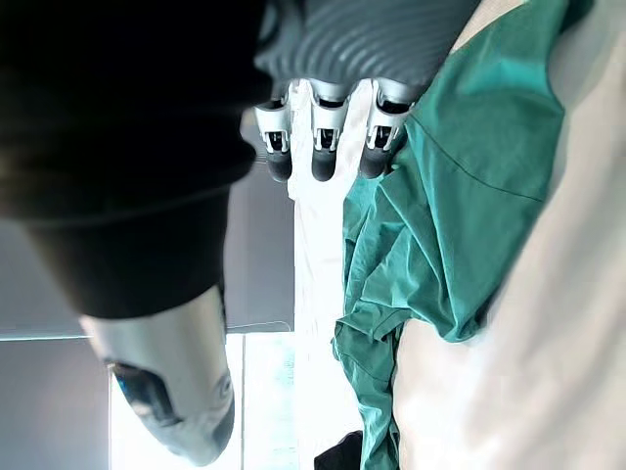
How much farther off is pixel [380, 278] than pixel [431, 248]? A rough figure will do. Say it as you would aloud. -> Eight centimetres.
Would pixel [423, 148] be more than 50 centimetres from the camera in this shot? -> No.
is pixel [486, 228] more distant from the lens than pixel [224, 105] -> Yes.
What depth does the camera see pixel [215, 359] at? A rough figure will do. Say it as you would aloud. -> Seven centimetres.
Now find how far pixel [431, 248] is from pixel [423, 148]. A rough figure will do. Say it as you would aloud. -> Eight centimetres.
